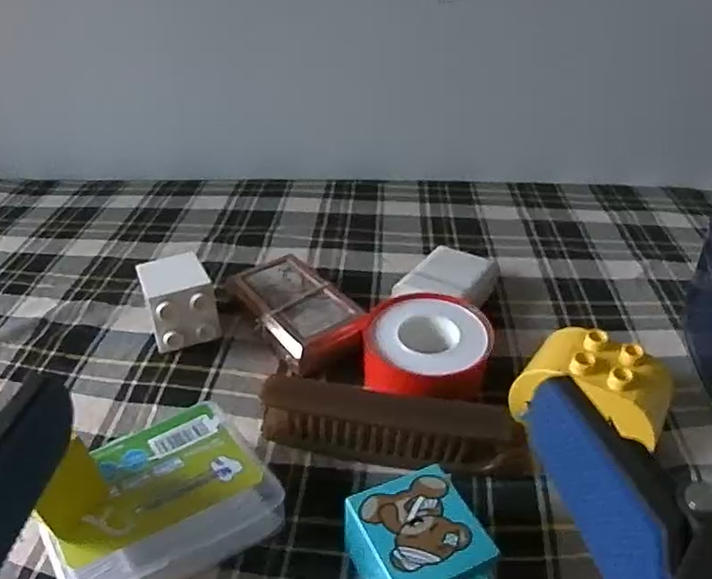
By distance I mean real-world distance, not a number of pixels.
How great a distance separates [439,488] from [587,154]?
1.079 feet

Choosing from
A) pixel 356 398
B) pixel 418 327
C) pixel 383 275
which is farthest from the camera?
pixel 383 275

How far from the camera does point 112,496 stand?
15.2 centimetres

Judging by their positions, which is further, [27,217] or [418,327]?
[27,217]

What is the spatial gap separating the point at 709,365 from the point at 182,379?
0.24 meters

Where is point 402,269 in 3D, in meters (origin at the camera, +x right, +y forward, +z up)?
(0.026, 0.311, 0.011)

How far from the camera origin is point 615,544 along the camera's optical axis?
0.253 feet

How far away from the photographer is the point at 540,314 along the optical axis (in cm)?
27.5

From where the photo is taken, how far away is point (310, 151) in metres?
0.41

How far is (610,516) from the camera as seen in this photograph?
80mm

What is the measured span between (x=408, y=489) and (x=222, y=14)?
33.7cm

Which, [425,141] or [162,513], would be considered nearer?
[162,513]

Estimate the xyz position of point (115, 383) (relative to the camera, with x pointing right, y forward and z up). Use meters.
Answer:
(-0.106, 0.230, -0.044)

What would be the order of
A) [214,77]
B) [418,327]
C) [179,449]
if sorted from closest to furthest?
1. [179,449]
2. [418,327]
3. [214,77]

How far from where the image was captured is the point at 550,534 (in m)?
0.17

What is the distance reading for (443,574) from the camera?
13.1 centimetres

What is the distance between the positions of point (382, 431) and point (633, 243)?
0.780 ft

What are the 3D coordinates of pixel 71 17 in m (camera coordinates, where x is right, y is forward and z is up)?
(-0.218, 0.350, 0.207)

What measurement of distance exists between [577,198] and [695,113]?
131 mm

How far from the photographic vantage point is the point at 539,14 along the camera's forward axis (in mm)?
340

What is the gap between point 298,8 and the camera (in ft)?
1.14

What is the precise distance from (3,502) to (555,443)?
3.98 inches
